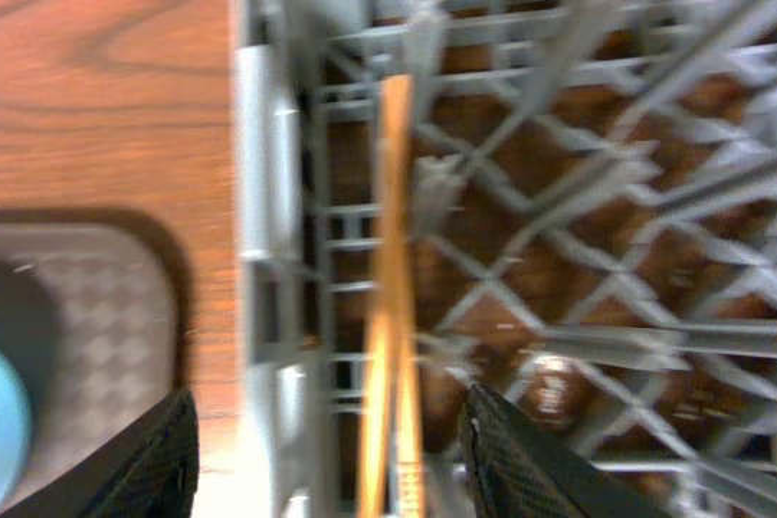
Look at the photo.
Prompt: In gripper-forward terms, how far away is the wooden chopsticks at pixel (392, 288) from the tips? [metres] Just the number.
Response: 0.073

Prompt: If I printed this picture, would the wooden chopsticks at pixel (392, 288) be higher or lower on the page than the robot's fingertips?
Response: higher

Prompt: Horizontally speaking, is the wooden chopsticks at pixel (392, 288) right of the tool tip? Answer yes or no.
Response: yes

